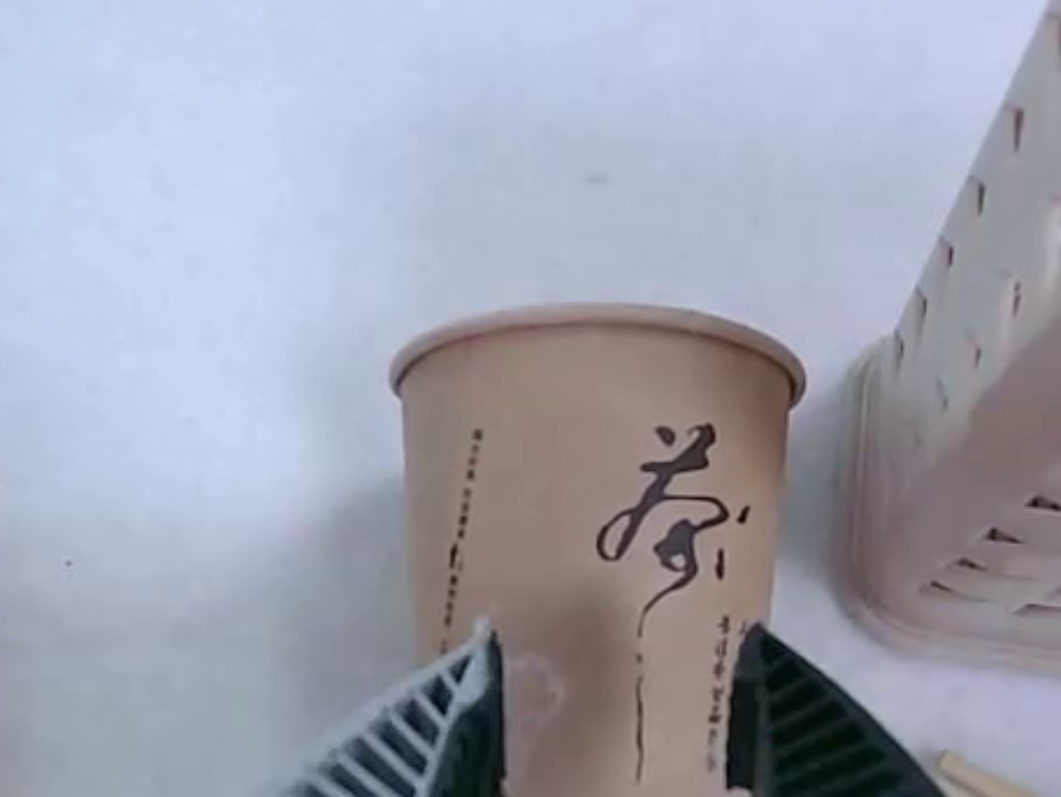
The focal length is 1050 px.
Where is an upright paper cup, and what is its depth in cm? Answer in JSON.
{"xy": [595, 542], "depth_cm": 13.8}
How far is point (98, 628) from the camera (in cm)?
22.2
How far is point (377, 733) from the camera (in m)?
0.112
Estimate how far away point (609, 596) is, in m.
0.137
